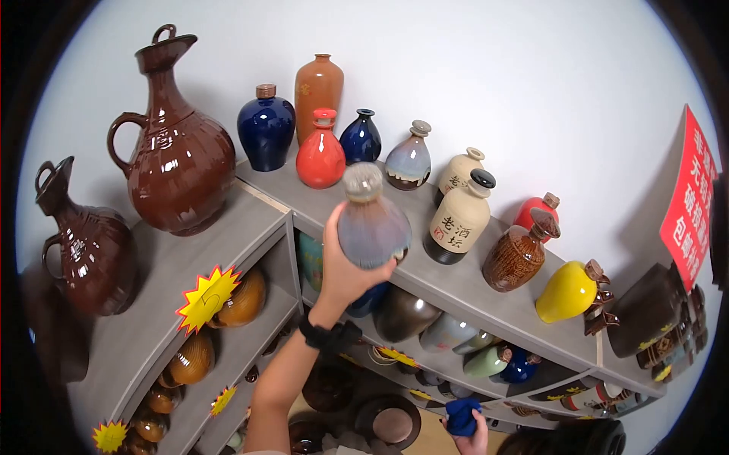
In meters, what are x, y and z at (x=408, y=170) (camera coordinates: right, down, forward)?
(0.078, -0.136, 0.504)

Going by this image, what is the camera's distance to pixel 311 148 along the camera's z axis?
0.446m

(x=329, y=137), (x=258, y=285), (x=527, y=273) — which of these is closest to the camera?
(x=527, y=273)

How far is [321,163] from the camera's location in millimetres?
459

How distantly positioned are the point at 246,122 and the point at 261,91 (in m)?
0.076

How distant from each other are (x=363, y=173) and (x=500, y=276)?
0.986 feet

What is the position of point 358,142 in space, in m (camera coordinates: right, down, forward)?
(-0.036, -0.220, 0.545)

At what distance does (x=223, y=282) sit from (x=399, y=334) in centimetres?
48.0

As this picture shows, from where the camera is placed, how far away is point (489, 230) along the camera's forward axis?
1.595 feet

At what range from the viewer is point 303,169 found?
47.0 cm

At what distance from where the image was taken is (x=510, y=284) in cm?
36.6

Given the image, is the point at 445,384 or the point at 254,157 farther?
the point at 445,384

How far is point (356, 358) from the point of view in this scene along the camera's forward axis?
1007 mm

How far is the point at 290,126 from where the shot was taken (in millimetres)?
472

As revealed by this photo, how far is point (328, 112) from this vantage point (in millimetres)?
397

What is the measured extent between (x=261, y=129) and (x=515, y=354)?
90.6 cm

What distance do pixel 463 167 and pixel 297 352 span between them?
44.5 centimetres

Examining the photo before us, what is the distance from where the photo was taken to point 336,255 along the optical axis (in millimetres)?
305

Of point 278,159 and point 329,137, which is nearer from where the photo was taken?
point 329,137

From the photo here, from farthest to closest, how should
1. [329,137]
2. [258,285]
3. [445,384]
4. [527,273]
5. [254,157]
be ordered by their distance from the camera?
1. [445,384]
2. [258,285]
3. [254,157]
4. [329,137]
5. [527,273]

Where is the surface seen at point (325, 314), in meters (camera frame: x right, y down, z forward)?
(-0.065, 0.113, 0.303)

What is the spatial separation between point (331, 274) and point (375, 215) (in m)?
0.100
